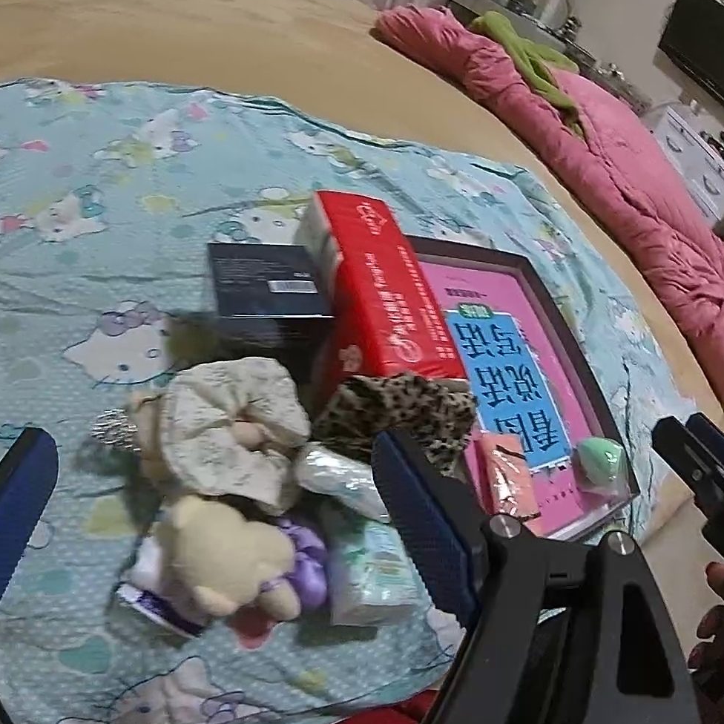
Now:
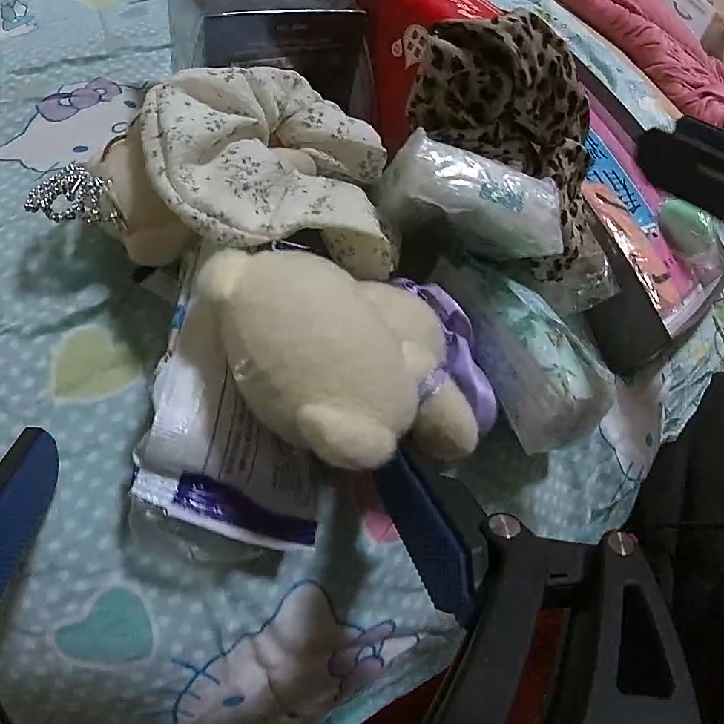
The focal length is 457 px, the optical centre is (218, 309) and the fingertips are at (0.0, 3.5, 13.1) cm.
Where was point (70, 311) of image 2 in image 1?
[103, 488]
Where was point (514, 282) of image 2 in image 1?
[366, 525]
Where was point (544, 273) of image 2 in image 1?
[387, 524]
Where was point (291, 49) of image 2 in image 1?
[278, 330]
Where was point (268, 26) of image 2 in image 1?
[260, 324]
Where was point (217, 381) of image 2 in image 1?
[168, 558]
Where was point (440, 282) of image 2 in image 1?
[314, 521]
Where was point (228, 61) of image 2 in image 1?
[226, 347]
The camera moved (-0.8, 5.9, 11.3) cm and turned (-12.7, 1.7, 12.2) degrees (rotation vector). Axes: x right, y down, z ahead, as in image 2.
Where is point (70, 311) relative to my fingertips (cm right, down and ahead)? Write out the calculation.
Match in image 1: (103, 488)
Lens distortion: too large to triangulate
Depth ≈ 14.4 cm
Right of the camera ≈ -4.9 cm
Down from the camera ≈ 0.1 cm
From the fingertips = (right, down, depth) - fingertips = (-4.9, 0.1, 14.4) - (0.0, 3.5, 13.1) = (-4.9, -3.4, 1.3) cm
Would closing now pinch that exact spot? no
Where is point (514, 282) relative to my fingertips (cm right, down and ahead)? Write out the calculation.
Match in image 1: (366, 525)
Lens distortion: too large to triangulate
Depth ≈ 13.6 cm
Right of the camera ≈ 10.4 cm
Down from the camera ≈ -0.9 cm
From the fingertips = (right, down, depth) - fingertips = (10.4, -0.9, 13.6) - (0.0, 3.5, 13.1) = (10.4, -4.4, 0.5) cm
Would closing now pinch that exact spot? no
